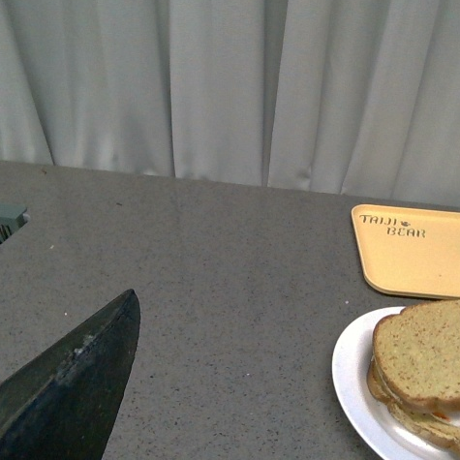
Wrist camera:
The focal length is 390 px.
The arm brings its fingertips to the plate seen at (393, 443) by translating the gripper 10 centimeters to the right, 25 centimeters down and 11 centimeters forward.
